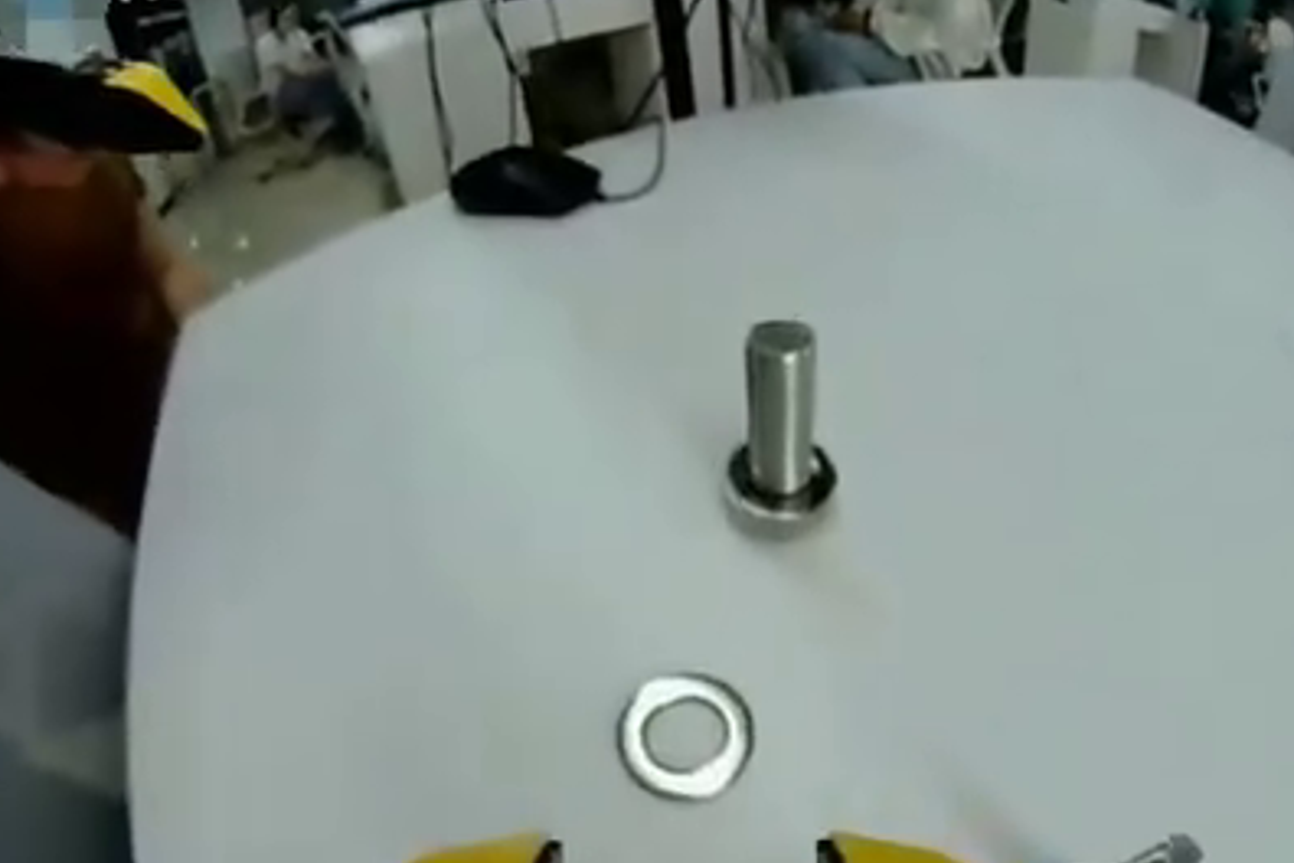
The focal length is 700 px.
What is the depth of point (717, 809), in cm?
16.6
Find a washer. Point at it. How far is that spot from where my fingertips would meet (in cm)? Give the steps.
Where the fingertips would meet: pixel (683, 855), depth ≈ 12.5 cm
Washer: pixel (697, 786), depth ≈ 17.0 cm
Ahead = object depth - fingertip depth = 17.0 - 12.5 = 4.5 cm
Right of the fingertips ≈ 0.5 cm
Down from the fingertips ≈ 0.2 cm
Distance = √(ahead² + right² + down²) = √(4.5² + 0.5² + 0.2²) = 4.5 cm
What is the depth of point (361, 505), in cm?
25.3
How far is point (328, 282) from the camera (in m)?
0.396
